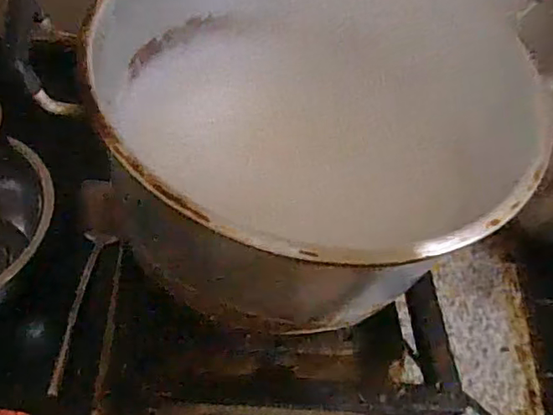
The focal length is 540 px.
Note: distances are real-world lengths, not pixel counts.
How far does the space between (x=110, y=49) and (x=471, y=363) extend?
0.628 metres

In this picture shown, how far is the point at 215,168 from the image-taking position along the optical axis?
0.715 metres

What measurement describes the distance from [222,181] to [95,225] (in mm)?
210

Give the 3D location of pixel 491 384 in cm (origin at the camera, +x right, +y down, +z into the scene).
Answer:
(27.1, 23.0, 78.8)

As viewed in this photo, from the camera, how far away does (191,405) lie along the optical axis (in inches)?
26.15

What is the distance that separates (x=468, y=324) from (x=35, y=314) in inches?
25.27

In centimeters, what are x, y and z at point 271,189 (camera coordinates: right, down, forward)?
(-1.0, -2.5, 75.0)

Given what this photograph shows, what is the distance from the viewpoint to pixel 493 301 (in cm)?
85.8

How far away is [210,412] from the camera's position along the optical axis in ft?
2.184

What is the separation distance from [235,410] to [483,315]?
0.388m

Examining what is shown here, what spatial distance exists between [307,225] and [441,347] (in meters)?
0.237

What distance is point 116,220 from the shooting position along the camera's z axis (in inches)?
29.03

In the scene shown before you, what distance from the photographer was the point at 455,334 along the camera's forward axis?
2.680 ft

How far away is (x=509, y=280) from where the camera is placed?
88.2cm

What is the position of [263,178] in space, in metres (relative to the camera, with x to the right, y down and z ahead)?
(-0.021, -0.040, 0.744)

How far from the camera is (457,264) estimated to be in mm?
877

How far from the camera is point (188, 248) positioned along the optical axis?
689 mm
